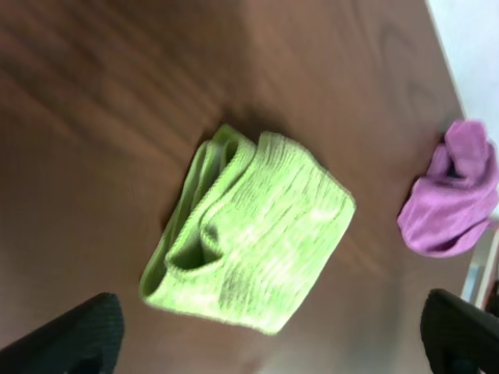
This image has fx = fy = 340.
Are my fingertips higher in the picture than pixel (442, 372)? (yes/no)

yes

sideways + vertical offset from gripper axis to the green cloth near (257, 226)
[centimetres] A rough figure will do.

left by 1, then down by 5

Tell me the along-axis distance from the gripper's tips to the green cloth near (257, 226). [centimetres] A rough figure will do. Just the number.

11

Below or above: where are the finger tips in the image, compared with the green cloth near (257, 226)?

below

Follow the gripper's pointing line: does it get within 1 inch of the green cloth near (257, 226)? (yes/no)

no

